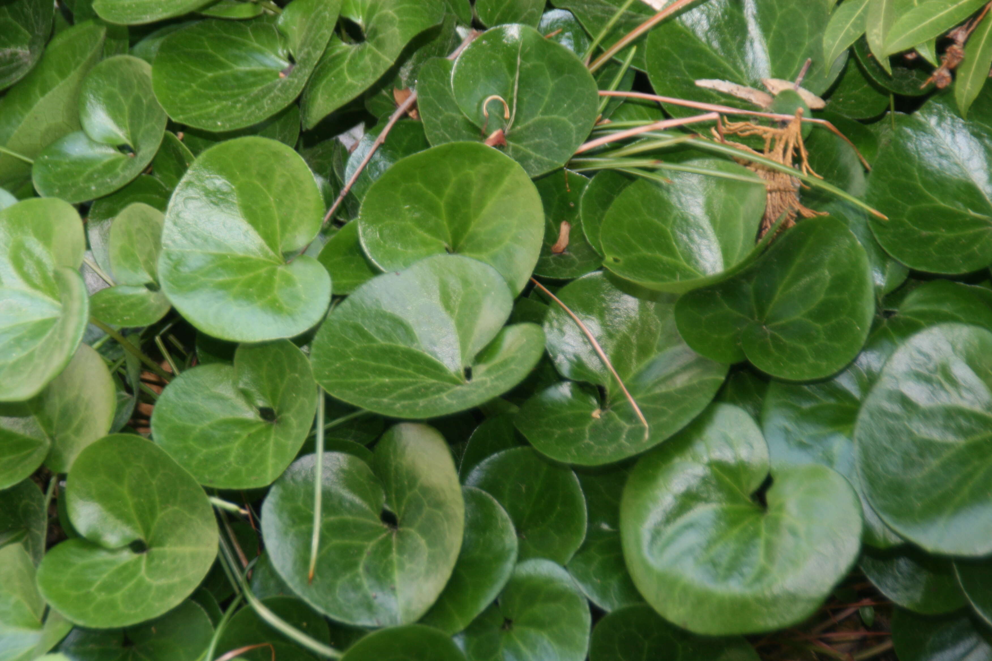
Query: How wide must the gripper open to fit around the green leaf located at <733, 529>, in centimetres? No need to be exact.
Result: My estimate is 6cm.
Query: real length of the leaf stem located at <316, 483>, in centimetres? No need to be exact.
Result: Somewhere around 5cm.
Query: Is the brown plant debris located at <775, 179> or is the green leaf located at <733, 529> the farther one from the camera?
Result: I think the brown plant debris.
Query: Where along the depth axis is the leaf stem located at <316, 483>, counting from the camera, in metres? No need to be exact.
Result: 0.21m from the camera.
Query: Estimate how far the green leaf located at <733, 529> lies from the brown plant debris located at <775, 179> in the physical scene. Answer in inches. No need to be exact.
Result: 4in or so.
